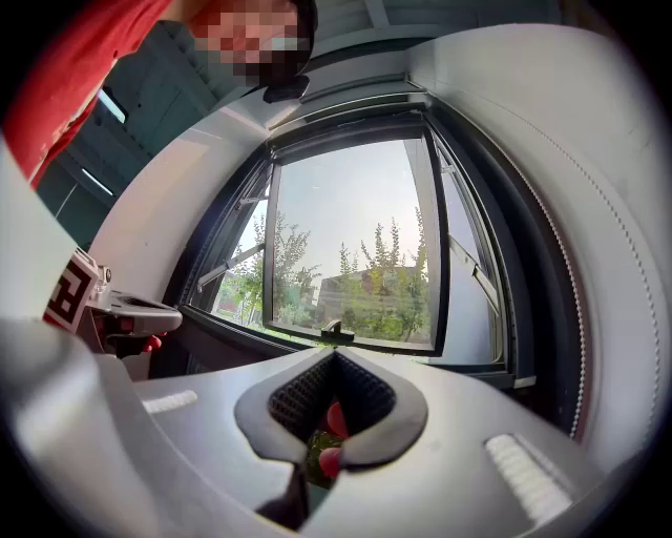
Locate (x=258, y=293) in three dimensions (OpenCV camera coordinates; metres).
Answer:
(-0.321, 0.104, 0.646)

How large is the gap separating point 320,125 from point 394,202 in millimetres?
435

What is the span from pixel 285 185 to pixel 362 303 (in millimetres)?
608

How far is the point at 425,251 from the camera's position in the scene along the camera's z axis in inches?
18.36

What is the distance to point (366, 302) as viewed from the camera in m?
0.530

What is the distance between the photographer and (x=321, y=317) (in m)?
0.585

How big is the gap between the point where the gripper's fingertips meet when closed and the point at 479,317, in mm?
452

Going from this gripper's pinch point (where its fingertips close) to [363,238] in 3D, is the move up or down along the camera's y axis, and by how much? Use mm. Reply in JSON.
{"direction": "up", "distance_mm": 161}

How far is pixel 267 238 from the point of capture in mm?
648

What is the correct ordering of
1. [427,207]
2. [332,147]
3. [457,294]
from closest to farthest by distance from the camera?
[457,294]
[427,207]
[332,147]

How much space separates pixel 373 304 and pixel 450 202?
1.300ft

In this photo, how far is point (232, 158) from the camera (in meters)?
0.478

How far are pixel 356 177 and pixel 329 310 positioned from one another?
1.675 feet

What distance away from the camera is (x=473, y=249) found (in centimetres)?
28.7

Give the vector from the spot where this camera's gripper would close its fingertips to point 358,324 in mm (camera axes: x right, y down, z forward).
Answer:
(93, 137, 429)

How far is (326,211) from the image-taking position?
0.590 metres

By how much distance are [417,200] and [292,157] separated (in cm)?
56.9

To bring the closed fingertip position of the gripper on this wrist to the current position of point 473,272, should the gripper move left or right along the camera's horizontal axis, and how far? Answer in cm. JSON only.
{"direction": "right", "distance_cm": 27.8}

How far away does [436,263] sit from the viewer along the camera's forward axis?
0.430 m

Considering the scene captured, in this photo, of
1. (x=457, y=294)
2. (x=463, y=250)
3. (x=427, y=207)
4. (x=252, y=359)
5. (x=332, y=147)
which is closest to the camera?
(x=252, y=359)

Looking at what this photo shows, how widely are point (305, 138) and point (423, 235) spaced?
60.9cm

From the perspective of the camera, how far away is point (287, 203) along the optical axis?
0.655 metres

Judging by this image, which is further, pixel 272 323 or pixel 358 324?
pixel 272 323

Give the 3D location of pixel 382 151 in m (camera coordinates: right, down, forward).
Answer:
(0.188, -0.451, 0.519)

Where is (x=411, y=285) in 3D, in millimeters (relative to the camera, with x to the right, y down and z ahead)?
(247, 51, 481)

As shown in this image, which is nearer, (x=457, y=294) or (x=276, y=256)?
(x=457, y=294)

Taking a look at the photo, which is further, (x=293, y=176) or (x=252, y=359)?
(x=293, y=176)
